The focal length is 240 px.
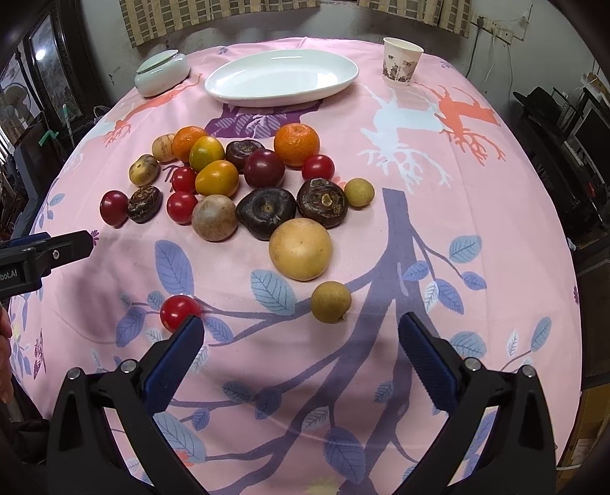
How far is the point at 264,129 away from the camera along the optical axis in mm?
265

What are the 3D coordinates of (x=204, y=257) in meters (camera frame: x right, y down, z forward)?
(-0.084, 0.007, 0.190)

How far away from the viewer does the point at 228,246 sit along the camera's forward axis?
194mm

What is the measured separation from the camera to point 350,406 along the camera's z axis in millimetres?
134

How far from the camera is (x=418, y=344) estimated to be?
8.6 centimetres

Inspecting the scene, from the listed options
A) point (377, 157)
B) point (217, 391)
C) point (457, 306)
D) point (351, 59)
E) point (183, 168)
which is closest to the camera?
point (217, 391)

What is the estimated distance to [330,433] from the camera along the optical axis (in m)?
0.126

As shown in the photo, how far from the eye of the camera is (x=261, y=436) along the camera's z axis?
0.124m

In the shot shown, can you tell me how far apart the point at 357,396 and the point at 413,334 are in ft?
0.258

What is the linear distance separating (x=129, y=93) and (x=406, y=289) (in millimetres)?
758

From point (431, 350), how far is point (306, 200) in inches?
5.64

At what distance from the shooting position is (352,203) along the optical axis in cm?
19.9

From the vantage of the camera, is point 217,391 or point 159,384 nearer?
point 159,384

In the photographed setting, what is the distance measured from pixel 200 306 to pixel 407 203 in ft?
0.676

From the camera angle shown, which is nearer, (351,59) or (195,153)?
(195,153)

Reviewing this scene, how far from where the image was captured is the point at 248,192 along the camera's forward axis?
21.8cm

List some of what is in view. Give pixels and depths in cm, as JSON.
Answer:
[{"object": "paper cup", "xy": [402, 61], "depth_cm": 26.9}, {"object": "large pale yellow fruit", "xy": [300, 249], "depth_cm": 15.8}, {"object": "lidded ceramic jar", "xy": [162, 74], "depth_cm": 32.9}, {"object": "pink tablecloth", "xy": [477, 213], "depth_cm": 19.5}, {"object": "small tan fruit", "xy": [331, 302], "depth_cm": 15.0}, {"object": "empty white oval plate", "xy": [282, 78], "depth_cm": 32.9}]

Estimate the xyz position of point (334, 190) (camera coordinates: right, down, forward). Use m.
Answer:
(0.026, -0.048, 0.188)
